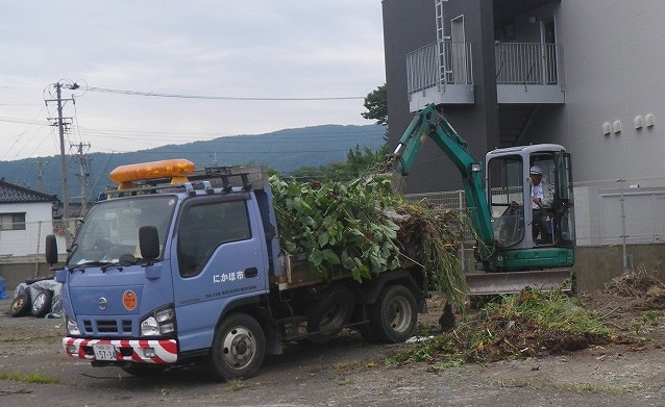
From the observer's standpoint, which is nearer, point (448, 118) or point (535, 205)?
point (535, 205)

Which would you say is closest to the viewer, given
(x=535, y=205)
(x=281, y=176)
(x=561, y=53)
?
(x=281, y=176)

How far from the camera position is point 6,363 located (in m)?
14.1

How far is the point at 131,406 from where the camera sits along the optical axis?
1033 cm

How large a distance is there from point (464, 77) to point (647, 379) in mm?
17257

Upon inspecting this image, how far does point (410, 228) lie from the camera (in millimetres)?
13641

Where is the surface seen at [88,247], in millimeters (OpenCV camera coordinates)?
(-3046, 546, 11531)

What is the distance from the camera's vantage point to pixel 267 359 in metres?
13.2

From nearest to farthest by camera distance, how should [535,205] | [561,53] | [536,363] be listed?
[536,363], [535,205], [561,53]

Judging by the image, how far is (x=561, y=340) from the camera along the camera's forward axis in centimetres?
1150

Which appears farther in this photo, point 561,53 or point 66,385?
point 561,53

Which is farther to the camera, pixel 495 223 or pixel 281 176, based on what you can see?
pixel 495 223

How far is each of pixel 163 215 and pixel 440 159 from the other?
18056mm

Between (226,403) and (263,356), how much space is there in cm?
166

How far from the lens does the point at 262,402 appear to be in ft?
32.8

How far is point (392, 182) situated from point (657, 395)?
21.1 feet

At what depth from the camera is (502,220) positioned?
17094 millimetres

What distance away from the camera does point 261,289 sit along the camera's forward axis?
1167 centimetres

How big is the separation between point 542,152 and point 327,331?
6.10 m

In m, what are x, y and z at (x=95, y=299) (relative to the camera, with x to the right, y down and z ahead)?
(-2.84, 1.15, 11.06)

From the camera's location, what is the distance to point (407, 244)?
13.7 meters

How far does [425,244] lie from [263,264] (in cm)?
300

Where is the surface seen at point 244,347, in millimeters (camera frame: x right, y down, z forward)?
(-1100, 1796, 11555)
